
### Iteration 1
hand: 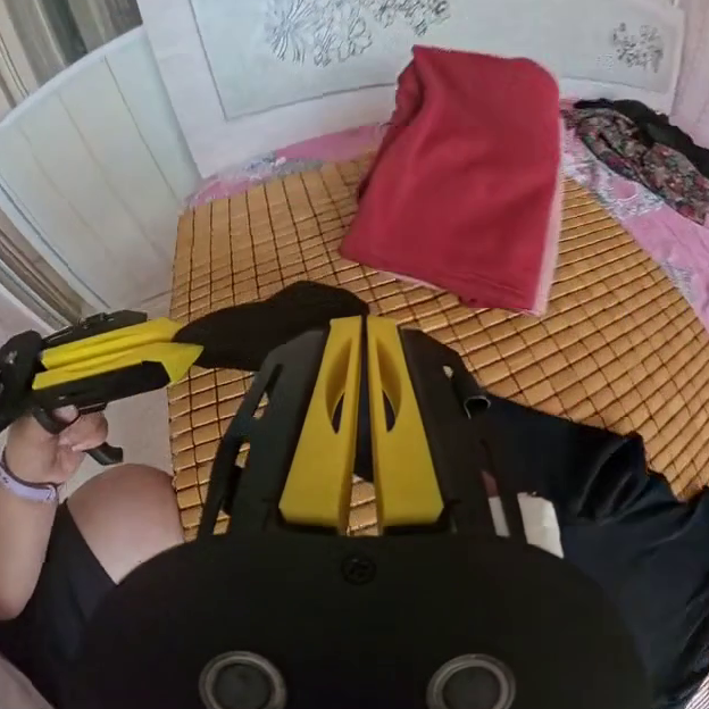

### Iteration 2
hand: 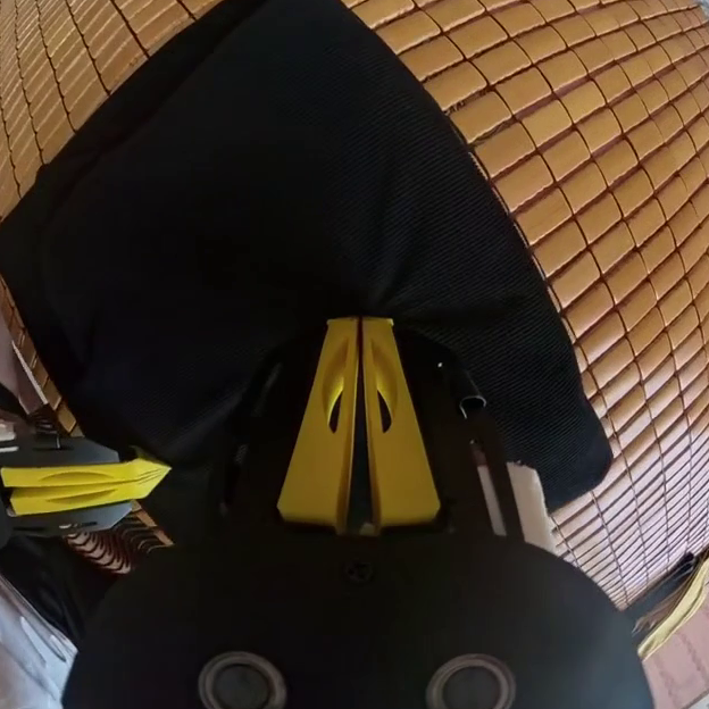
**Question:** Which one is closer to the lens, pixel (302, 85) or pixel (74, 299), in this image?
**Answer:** Pixel (302, 85).

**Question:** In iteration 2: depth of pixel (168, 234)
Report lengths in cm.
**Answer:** 13.5 cm.

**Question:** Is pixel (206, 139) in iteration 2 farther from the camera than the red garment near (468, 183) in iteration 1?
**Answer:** No.

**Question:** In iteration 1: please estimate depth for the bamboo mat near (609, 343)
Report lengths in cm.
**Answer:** 34.0 cm.

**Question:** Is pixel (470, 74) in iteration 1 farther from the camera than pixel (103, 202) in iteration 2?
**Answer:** Yes.

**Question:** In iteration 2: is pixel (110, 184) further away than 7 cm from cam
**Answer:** Yes.

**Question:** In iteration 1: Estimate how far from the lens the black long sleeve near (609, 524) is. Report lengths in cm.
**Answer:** 24.4 cm.

